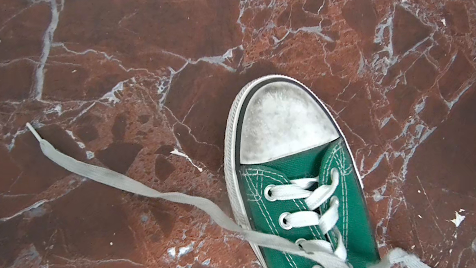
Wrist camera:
Prompt: Give me the depth of the sneaker at (291,172). Measure in cm.
Response: 17.4

Prompt: Judging by the image, how wide do you think the white rubber toe cap at (288,125) is (cm)?
Response: 5.8

Prompt: I want to know how far the white rubber toe cap at (288,125) is from the camera. Measure in cm.
Response: 17.6

Prompt: what's the real distance the white rubber toe cap at (288,125) to the sneaker at (291,172)
Measure in cm.
Response: 2.8

